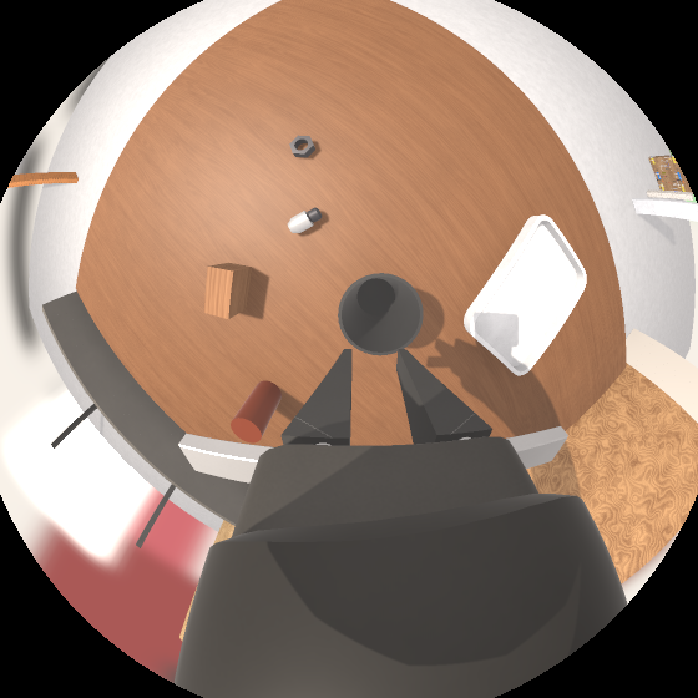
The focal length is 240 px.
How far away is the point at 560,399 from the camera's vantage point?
324 mm

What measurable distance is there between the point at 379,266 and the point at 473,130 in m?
0.23

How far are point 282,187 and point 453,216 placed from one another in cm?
20.7

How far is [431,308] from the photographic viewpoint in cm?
27.9

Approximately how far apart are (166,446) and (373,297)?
1.689 ft

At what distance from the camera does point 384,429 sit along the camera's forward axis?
1.188 ft

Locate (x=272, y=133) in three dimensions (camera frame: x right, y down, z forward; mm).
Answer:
(-96, -269, 196)

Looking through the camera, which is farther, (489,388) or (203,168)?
(489,388)

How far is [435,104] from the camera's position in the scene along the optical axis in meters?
0.17

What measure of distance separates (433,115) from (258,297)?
333 millimetres

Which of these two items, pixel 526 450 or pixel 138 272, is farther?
pixel 138 272

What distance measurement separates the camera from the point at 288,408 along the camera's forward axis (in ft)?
1.17

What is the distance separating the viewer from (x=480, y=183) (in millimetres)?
208

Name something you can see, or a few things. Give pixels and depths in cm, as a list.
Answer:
- tray (527, 296): 25.6 cm
- block (227, 289): 23.5 cm
- cylinder (257, 411): 27.6 cm
- nut (299, 142): 19.9 cm
- cup (380, 314): 28.3 cm
- plug (304, 221): 22.8 cm

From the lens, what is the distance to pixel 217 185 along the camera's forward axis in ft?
0.74

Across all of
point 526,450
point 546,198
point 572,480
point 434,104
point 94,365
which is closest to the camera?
point 526,450

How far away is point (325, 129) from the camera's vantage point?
194 millimetres

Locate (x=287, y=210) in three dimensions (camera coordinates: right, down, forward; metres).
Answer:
(-0.074, -0.166, 0.240)
